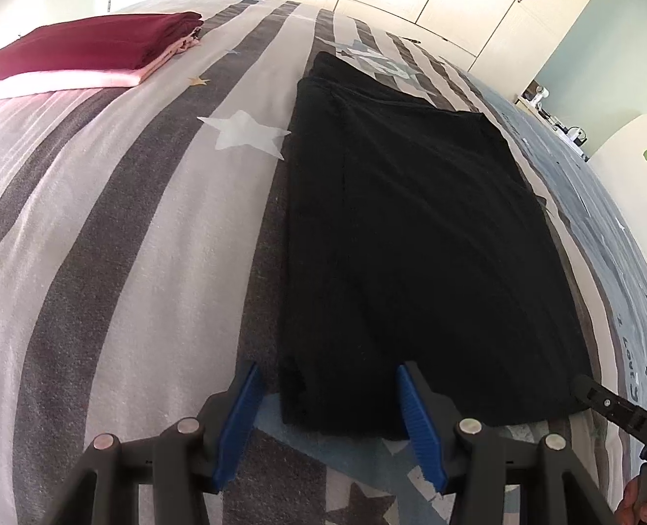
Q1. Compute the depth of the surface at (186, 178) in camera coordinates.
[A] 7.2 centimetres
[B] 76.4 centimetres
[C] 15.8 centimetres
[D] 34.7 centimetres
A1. [C] 15.8 centimetres

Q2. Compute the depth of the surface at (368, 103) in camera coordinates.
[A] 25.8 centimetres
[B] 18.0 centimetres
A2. [A] 25.8 centimetres

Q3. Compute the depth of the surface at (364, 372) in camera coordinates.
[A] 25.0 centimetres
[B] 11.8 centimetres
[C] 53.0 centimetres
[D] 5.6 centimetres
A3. [B] 11.8 centimetres

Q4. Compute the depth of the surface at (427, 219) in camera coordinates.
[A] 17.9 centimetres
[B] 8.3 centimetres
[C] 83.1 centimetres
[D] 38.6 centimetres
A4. [A] 17.9 centimetres

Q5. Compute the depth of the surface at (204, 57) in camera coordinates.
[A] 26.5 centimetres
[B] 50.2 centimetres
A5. [A] 26.5 centimetres

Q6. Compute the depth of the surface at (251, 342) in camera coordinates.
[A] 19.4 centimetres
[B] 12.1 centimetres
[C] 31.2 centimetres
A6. [B] 12.1 centimetres

